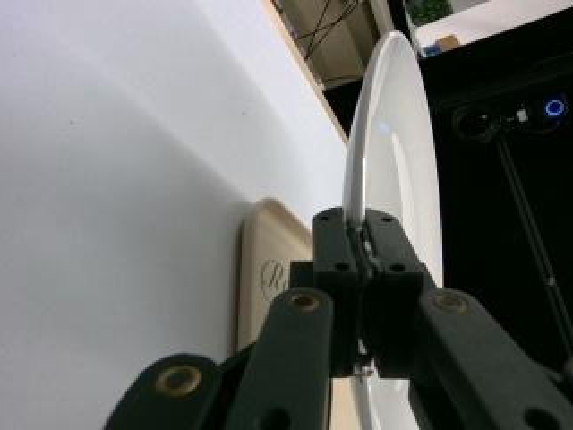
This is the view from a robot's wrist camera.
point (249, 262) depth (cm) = 23
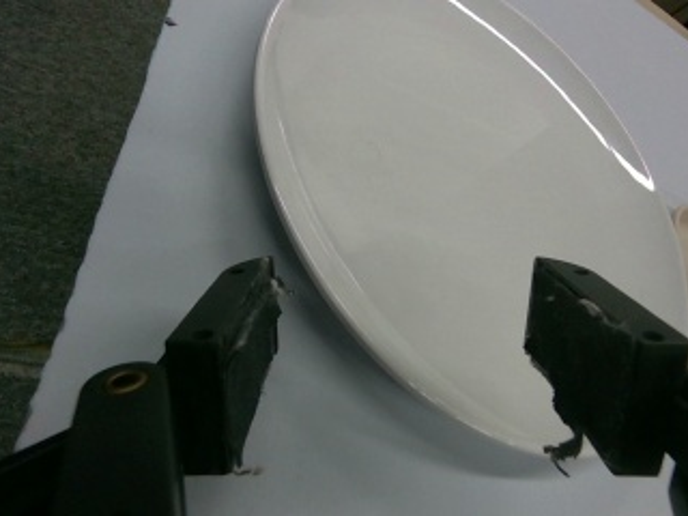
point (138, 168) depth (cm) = 12
